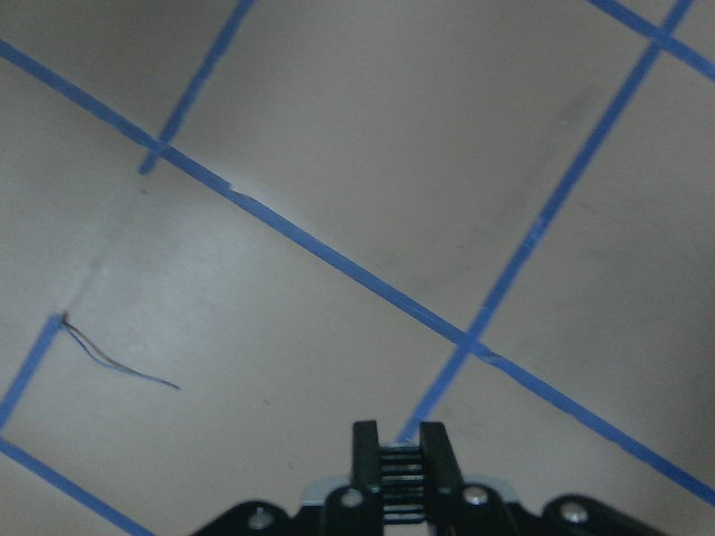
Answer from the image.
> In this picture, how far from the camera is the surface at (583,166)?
34.5 centimetres
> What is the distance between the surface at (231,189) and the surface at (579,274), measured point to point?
24.2 centimetres
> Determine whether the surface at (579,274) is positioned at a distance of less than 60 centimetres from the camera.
yes
